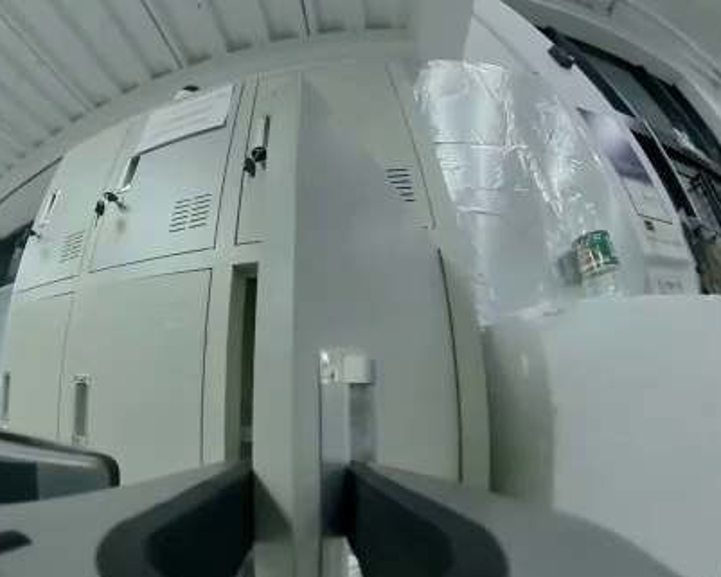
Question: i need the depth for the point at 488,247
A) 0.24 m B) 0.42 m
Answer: B) 0.42 m

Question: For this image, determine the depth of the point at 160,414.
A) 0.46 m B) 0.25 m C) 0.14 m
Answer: B) 0.25 m

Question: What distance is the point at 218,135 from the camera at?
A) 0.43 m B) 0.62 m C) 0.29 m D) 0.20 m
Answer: A) 0.43 m

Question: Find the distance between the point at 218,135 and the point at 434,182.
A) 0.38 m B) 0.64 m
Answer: A) 0.38 m

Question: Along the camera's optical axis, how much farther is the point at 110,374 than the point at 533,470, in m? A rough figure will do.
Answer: 0.05 m

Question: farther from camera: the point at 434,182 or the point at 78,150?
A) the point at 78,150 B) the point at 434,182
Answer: A) the point at 78,150

